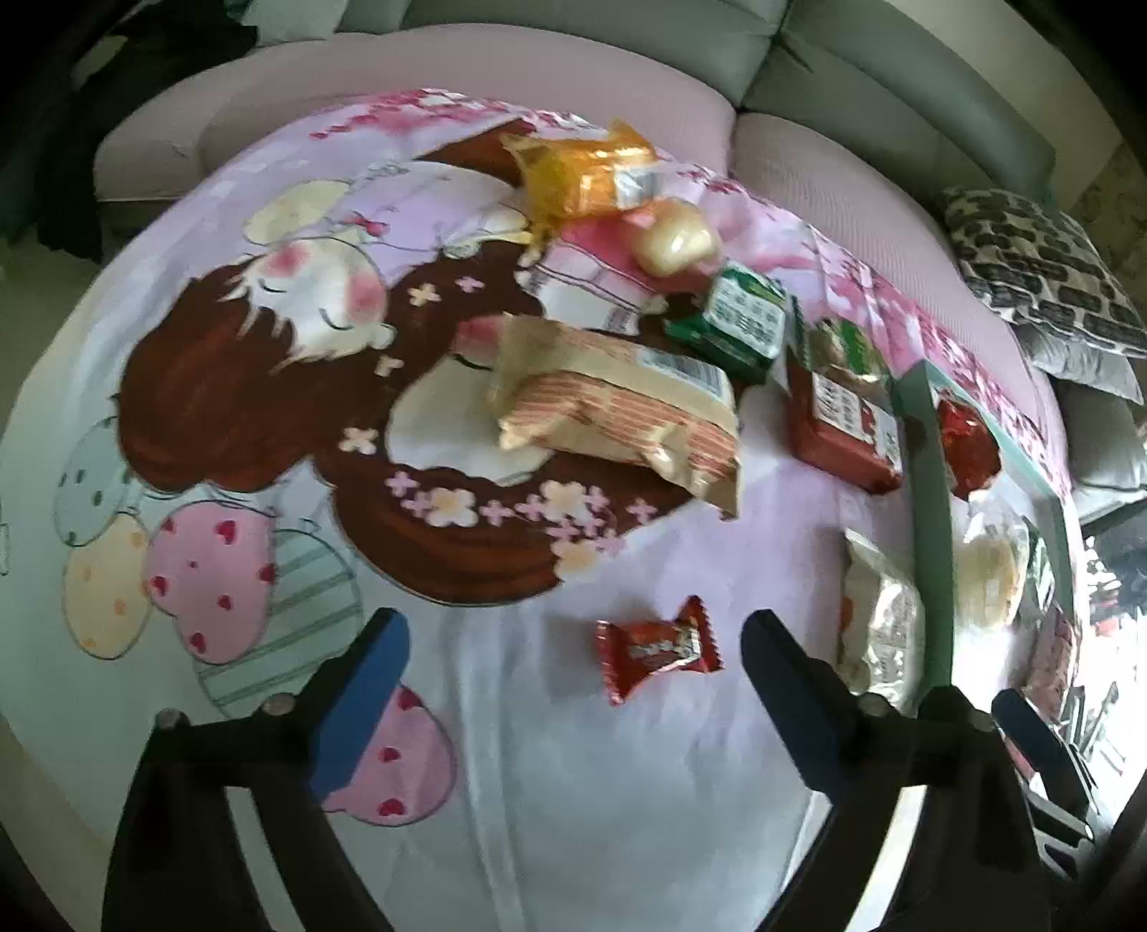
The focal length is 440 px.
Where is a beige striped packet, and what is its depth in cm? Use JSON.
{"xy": [617, 409], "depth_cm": 13.6}
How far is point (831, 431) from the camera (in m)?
0.174
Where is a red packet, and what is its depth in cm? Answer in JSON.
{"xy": [843, 424], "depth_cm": 17.7}
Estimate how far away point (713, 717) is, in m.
0.141
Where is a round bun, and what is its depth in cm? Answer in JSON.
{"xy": [674, 237], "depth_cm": 19.9}
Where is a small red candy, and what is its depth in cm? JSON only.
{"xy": [657, 649], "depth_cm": 13.5}
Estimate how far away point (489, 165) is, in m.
0.217
